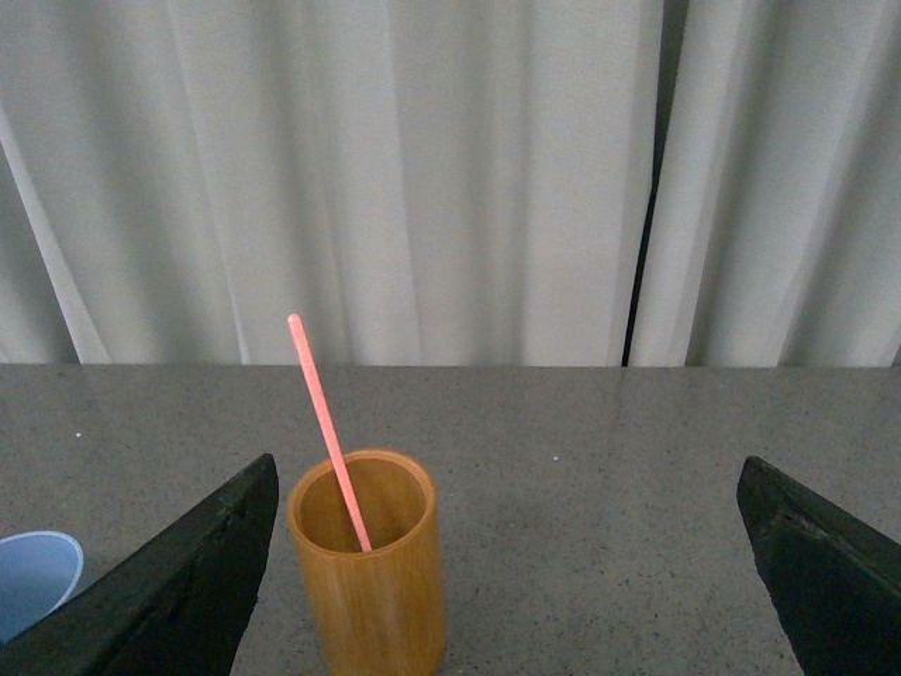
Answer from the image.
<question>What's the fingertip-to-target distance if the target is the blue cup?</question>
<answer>I estimate 325 mm.</answer>
